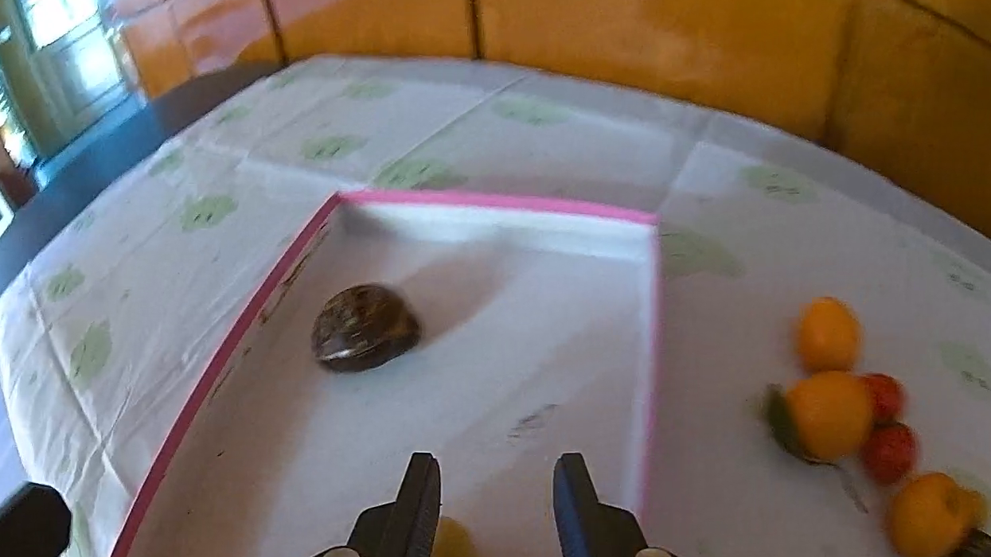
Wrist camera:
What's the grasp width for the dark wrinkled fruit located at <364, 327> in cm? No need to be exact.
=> Something like 5 cm.
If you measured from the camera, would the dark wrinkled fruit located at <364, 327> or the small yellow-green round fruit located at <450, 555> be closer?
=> Going with the small yellow-green round fruit.
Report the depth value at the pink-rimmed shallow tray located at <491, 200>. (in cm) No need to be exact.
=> Roughly 26 cm.
